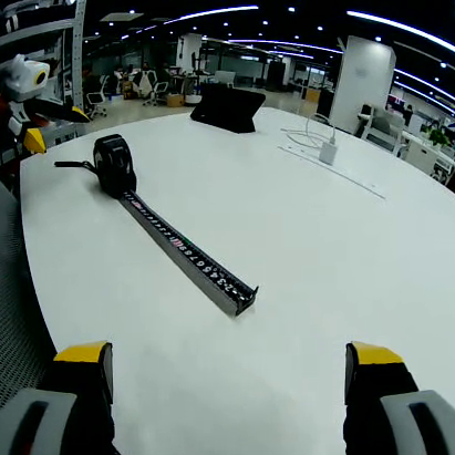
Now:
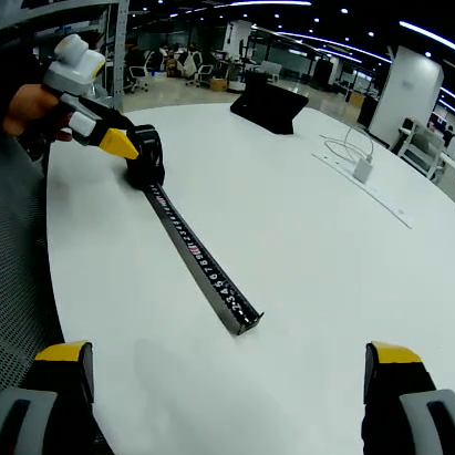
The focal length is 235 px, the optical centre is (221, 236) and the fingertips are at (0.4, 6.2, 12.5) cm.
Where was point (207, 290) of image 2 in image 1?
[196, 277]
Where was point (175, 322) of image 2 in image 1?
[169, 314]
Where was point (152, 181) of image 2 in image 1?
[125, 188]
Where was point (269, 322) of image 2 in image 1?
[264, 299]
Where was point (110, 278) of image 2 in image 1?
[95, 283]
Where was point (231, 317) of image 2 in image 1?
[225, 298]
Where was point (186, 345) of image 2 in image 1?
[184, 335]
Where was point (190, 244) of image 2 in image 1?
[172, 238]
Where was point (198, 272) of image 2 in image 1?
[184, 262]
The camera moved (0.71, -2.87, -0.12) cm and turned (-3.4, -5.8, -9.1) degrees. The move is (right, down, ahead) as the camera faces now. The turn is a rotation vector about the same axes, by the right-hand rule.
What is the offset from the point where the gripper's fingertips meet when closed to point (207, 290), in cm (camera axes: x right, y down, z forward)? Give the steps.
In image 1: (196, 277)
Lens distortion: small
Corrected for the turn = (196, 277) rotated by (3.4, 5.8, 9.1) degrees = (215, 260)
Parallax in y = 260 - 290 = -30 px
Pixels from centre = 260 - 236 = 24 px
Depth = (focal length · move down - pixels from centre · move ahead) / parallax = (235 · (-2.87) - 24 · (-0.12)) / (-30) = (-674.45 - (-2.88)) / (-30) = -671.57 / (-30) = 22.4 cm
Right of the camera ≈ -1.3 cm
Down from the camera ≈ 5.3 cm
From the fingertips = (right, down, depth) - fingertips = (-1.3, 5.3, 22.4) - (0.4, 6.2, 12.5) = (-1.7, -0.9, 9.9) cm
Is that point where the fingertips would close? no
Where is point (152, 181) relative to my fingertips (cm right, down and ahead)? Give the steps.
In image 1: (125, 188)
Lens distortion: too large to triangulate
Depth by eye ≈ 32.5 cm
Right of the camera ≈ -10.1 cm
Down from the camera ≈ -8.1 cm
From the fingertips = (right, down, depth) - fingertips = (-10.1, -8.1, 32.5) - (0.4, 6.2, 12.5) = (-10.5, -14.3, 20.0) cm
Is that point where the fingertips would close? no
